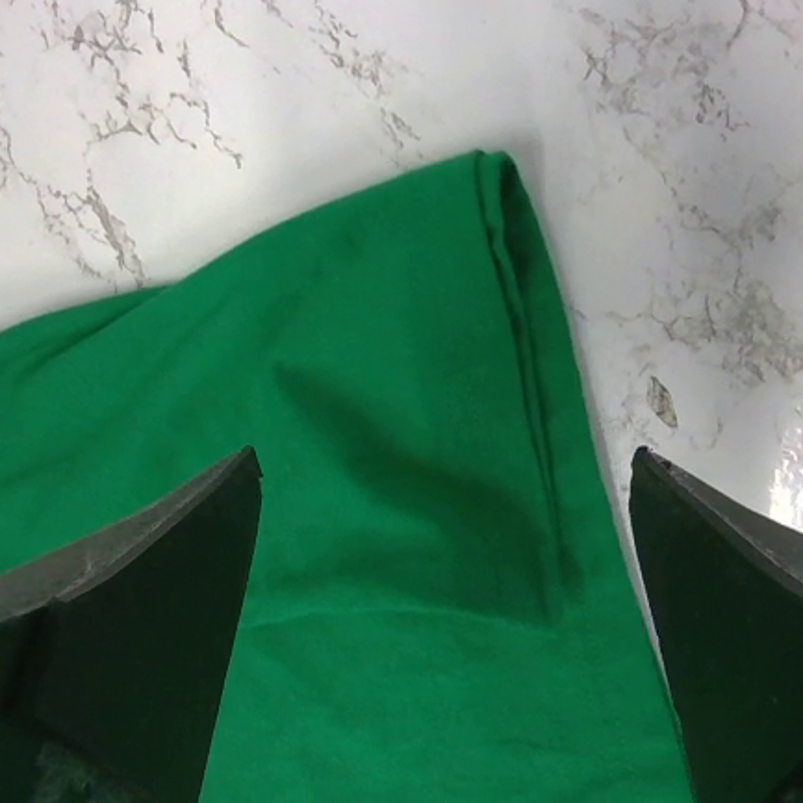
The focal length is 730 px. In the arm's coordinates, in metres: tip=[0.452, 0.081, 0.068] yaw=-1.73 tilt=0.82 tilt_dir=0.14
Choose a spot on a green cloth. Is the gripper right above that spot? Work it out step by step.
Green cloth: pixel (442, 651)
Going straight down, the gripper lands at: (499, 431)
Offset right in the picture ~ -0.018 m
Offset up in the picture ~ -0.067 m
Picture right, in the arm's axes = (cos(yaw), sin(yaw)) = (cos(-1.73), sin(-1.73)) = (-0.159, -0.987)
Picture up, in the arm's axes = (-sin(yaw), cos(yaw)) = (0.987, -0.159)
Move = offset right * picture right + offset up * picture up = -0.018 * (-0.159, -0.987) + (-0.067) * (0.987, -0.159) = (-0.063, 0.028) m
New position = tip + move = (0.452, 0.081) + (-0.063, 0.028) = (0.389, 0.109) m
Length of the move = sqrt((-0.063)**2 + 0.028**2) = 0.069 m
Lined up (within 0.02 m)? 0.069 >= 0.02, so no
